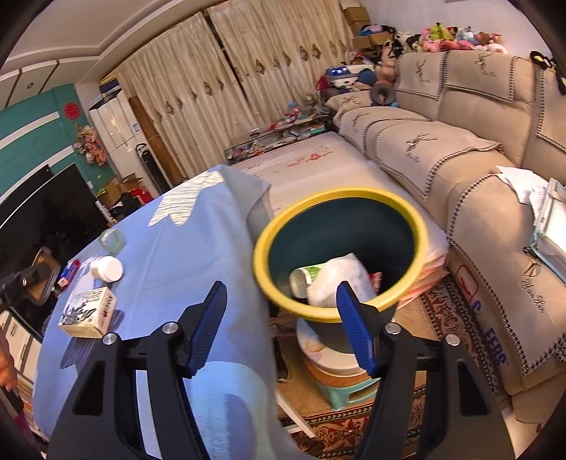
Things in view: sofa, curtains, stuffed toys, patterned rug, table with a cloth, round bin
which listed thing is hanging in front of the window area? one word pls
Curtains
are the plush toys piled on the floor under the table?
No, the plush toys are up along the top of the sofa back.
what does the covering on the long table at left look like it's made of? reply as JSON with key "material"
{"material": "fabric"}
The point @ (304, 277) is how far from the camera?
333 millimeters
